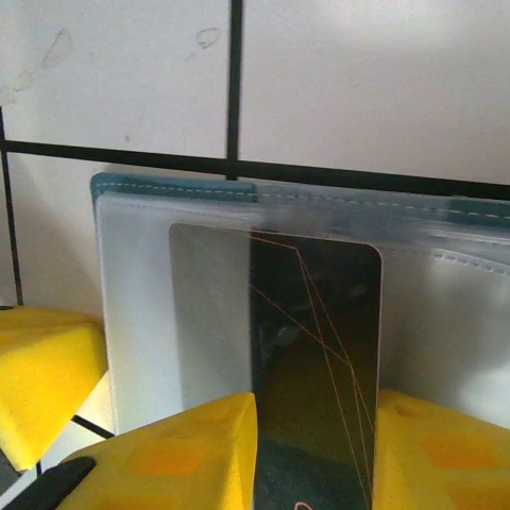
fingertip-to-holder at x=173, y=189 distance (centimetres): 6.7
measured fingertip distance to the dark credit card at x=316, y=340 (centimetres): 2.1
